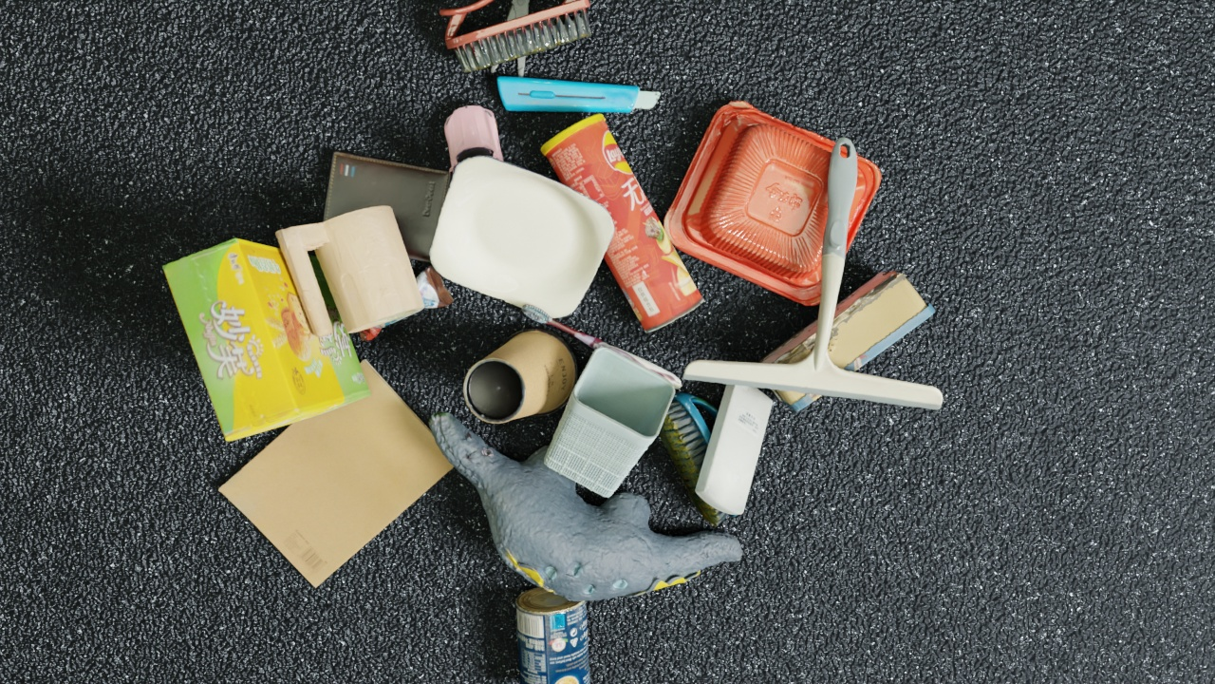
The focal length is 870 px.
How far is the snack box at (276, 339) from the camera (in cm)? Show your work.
Opposite edges: (232, 239), (299, 421)
Real size parallel to the image plane ≈ 18.0 cm
Size in pixels = sqrt((299 - 232)^2 + (421 - 239)^2) = 194 px
Depth = focal length * real size / size in pixels = 870 * 18.0 / 194 = 80.7 cm
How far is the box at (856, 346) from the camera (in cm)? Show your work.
Opposite edges: (775, 393), (915, 289)
Real size parallel to the image plane ≈ 17.5 cm
Size in pixels = sqrt((915 - 775)^2 + (393 - 289)^2) = 174 px
Depth = focal length * real size / size in pixels = 870 * 17.5 / 174 = 87.5 cm
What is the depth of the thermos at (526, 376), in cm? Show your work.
Opposite edges: (465, 376), (577, 376)
Real size parallel to the image plane ≈ 11.1 cm
Size in pixels = 577 - 465 = 112 px
Depth = focal length * real size / size in pixels = 870 * 11.1 / 112 = 86.2 cm
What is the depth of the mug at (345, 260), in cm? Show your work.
Opposite edges: (334, 217), (368, 328)
Real size parallel to the image plane ≈ 11.1 cm
Size in pixels = sqrt((368 - 334)^2 + (328 - 217)^2) = 116 px
Depth = focal length * real size / size in pixels = 870 * 11.1 / 116 = 83.2 cm
